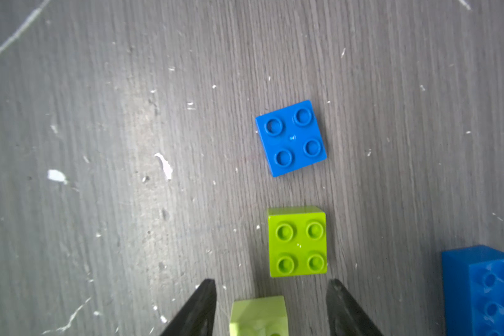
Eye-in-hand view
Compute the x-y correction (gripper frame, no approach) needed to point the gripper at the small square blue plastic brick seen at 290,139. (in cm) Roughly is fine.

Move the gripper 1 cm right and 5 cm up.

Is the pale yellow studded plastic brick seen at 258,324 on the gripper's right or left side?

Left, I think.

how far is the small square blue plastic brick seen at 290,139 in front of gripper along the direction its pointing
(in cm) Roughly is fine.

Roughly 4 cm.

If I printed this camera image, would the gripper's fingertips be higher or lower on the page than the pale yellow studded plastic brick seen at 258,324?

The gripper's fingertips are higher in the camera image.

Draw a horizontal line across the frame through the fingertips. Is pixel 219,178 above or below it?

In the frame, pixel 219,178 is above the fingertips.

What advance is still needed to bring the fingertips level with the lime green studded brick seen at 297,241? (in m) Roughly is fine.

Around 0.02 m forward.

